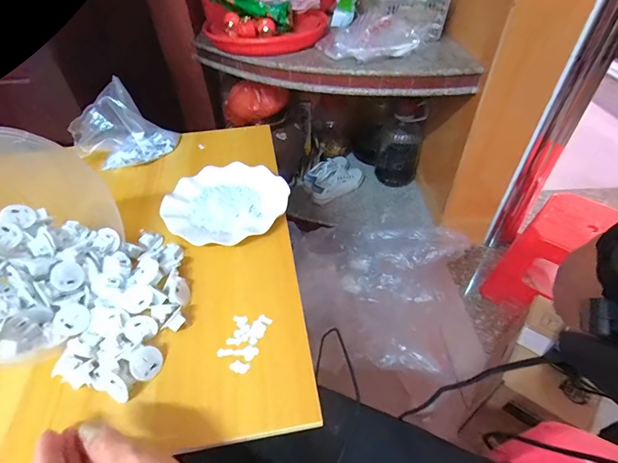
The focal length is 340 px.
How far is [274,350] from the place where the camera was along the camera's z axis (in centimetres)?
37.5

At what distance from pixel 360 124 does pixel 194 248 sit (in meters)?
1.078

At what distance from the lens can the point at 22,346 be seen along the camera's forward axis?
1.093 feet

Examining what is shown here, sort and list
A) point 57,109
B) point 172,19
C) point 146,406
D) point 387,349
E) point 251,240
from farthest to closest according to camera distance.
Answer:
point 172,19 > point 387,349 > point 57,109 > point 251,240 > point 146,406

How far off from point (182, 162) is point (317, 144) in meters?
0.931

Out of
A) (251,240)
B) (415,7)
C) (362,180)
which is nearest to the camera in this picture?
(251,240)

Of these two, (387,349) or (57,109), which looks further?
(387,349)

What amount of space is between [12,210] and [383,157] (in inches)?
45.22

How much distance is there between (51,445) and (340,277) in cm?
75.1

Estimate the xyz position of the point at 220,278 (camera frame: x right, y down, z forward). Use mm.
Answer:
(-116, 61, 449)

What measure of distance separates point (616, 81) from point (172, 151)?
202.5 centimetres

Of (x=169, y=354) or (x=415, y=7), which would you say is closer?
(x=169, y=354)

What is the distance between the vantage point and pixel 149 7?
1007 millimetres

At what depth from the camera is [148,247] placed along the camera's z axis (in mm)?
482

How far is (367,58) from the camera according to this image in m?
0.851

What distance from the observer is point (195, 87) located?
1184 millimetres

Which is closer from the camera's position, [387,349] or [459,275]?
[387,349]

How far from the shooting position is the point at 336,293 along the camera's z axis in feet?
3.032

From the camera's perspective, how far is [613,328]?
14.1cm

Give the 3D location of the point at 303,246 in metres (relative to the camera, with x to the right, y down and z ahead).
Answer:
(-0.017, 0.048, 1.118)

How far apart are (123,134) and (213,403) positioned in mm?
510

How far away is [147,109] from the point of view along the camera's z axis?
1.191 metres

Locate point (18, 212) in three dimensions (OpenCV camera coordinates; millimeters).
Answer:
(-347, -22, 409)
